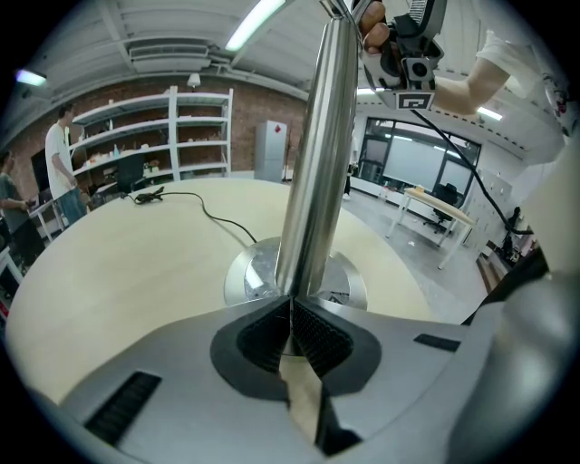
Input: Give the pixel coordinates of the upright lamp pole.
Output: <317, 163>
